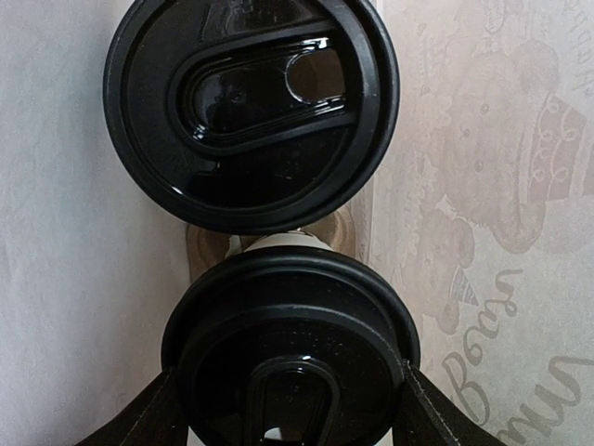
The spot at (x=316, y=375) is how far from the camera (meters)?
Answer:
0.078
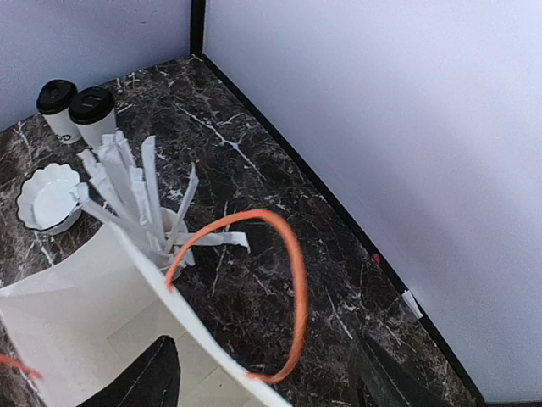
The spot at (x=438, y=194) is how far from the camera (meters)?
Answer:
0.378
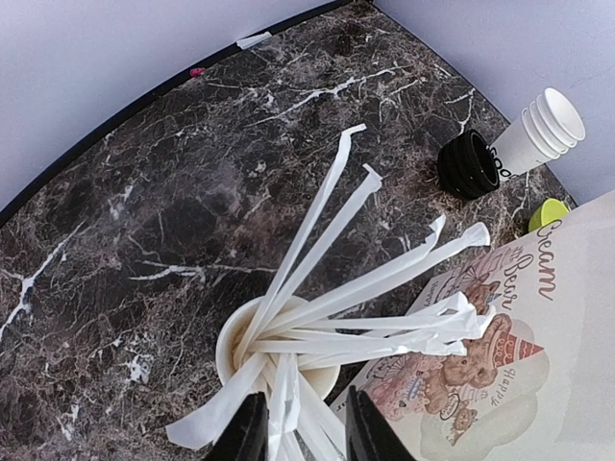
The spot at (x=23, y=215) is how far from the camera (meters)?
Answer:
0.297
